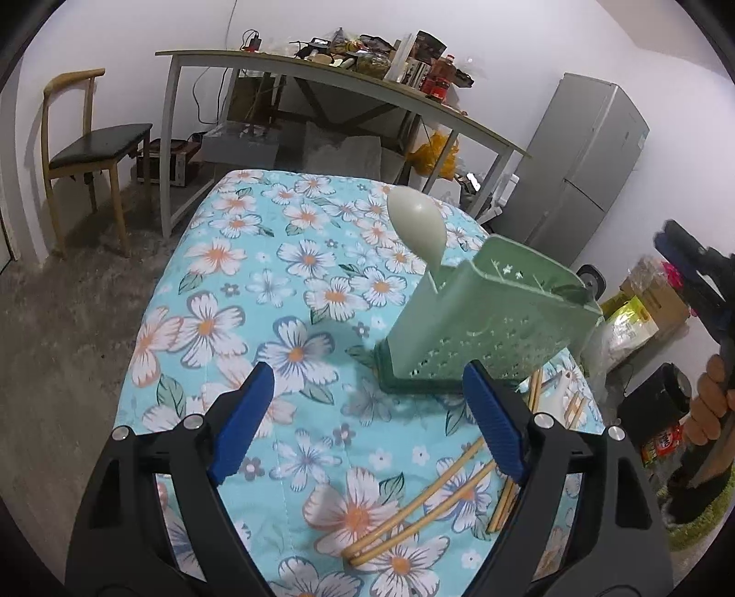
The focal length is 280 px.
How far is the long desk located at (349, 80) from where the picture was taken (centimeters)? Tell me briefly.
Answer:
Roughly 60.4 centimetres.
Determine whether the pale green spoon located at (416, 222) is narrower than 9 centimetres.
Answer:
yes
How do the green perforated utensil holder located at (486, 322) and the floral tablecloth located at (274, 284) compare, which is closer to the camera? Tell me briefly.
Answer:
The green perforated utensil holder, I think.
